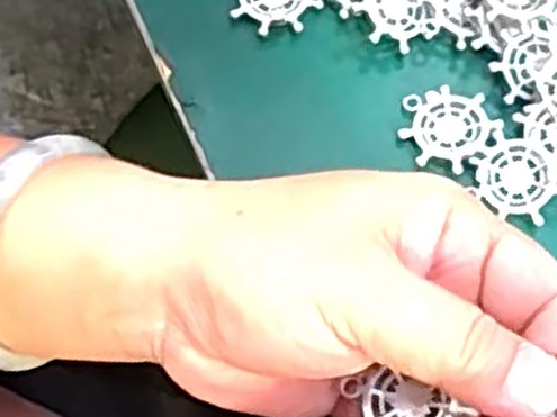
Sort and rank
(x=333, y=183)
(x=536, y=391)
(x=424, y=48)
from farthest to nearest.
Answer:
1. (x=424, y=48)
2. (x=333, y=183)
3. (x=536, y=391)

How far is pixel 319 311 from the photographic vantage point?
0.198 meters

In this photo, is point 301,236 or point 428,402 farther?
point 428,402

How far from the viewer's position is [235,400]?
9.32 inches

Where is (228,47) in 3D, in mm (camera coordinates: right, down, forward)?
(-18, -58, 321)

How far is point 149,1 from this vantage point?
329mm

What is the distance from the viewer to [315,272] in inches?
7.84

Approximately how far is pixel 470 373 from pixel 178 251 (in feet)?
0.243

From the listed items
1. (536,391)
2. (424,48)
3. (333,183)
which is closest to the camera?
(536,391)

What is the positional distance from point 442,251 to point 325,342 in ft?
0.136

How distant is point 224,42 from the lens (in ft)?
1.054

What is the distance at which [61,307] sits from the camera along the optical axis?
0.237m

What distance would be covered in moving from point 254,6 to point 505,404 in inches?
7.05

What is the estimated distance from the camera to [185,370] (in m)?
0.231

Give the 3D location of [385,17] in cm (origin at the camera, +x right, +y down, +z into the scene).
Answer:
(3.8, -6.8, 31.4)

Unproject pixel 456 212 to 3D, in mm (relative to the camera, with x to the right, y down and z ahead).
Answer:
(45, 1, 223)

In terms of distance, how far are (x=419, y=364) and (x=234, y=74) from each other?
151mm

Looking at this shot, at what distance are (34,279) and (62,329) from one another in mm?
16

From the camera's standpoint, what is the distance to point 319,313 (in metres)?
0.198

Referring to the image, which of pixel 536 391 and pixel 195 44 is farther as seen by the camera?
pixel 195 44

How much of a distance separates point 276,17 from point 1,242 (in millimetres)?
135

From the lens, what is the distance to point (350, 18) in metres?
0.321

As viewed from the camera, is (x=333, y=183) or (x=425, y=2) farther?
(x=425, y=2)
